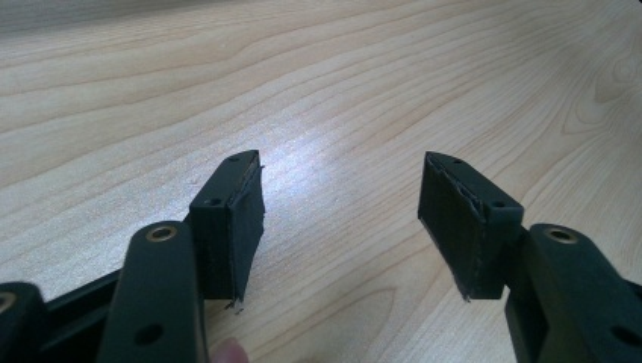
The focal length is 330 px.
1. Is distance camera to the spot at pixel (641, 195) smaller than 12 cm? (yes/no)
No
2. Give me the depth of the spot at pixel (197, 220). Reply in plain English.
That's 7.3 cm.
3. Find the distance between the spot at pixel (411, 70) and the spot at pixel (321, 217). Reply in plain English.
About 11.3 cm.
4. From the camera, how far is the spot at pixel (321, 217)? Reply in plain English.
13.1 cm, roughly.
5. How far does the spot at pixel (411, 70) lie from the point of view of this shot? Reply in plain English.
The spot at pixel (411, 70) sits about 19.2 cm away.
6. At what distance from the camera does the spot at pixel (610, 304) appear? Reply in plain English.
Its depth is about 5.3 cm.
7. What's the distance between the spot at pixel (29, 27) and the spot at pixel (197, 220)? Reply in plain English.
~11.7 cm
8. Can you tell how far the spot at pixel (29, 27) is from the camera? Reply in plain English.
12.3 cm, roughly.
